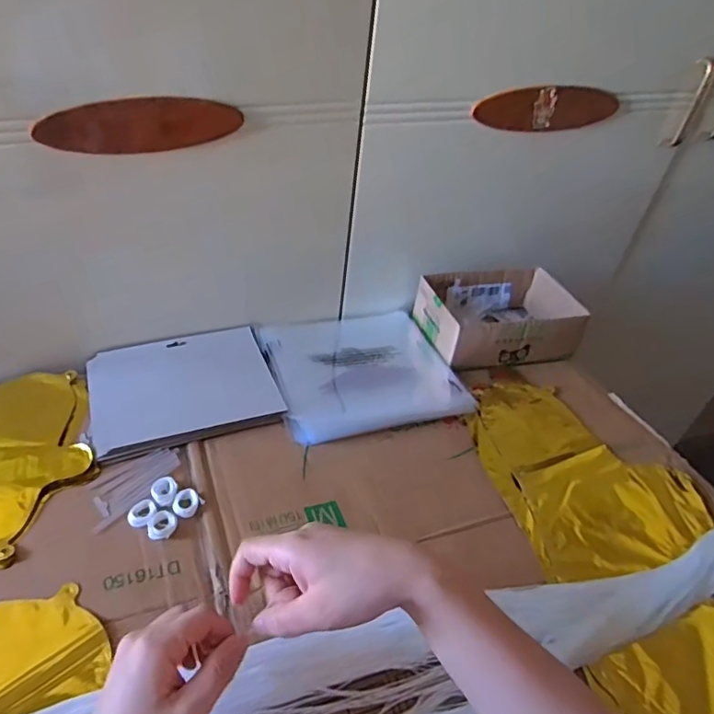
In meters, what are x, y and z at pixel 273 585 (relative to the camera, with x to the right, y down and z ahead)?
(-0.056, 0.151, 0.344)

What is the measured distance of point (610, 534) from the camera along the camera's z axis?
55.3 cm

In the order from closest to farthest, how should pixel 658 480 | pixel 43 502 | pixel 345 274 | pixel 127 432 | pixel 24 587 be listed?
pixel 24 587 < pixel 43 502 < pixel 127 432 < pixel 658 480 < pixel 345 274

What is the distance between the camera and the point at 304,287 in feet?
2.417

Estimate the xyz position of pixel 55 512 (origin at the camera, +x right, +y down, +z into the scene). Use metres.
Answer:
(-0.284, 0.145, 0.471)

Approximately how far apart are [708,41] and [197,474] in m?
0.804

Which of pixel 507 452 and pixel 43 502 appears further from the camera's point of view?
pixel 507 452

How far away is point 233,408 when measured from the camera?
597 millimetres

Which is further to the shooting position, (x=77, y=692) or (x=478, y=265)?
(x=478, y=265)

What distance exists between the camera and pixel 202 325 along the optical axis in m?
0.727

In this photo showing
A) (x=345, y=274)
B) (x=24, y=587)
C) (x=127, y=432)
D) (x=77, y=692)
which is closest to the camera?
(x=77, y=692)

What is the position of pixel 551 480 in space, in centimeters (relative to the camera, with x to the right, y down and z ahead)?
(20.1, 13.0, 58.0)

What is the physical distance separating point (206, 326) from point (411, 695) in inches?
20.08

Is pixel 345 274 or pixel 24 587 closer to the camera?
pixel 24 587

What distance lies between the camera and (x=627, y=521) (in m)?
0.564

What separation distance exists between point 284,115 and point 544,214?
0.380 meters

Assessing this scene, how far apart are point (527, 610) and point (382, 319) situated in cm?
43.7

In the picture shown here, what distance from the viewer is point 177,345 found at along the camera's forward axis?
26.29 inches

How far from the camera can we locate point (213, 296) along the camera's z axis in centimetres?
71.9

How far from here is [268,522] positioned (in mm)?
498

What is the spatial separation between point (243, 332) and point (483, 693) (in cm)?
49.4

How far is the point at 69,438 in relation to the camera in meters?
0.542

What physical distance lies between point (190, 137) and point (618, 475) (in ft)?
1.846
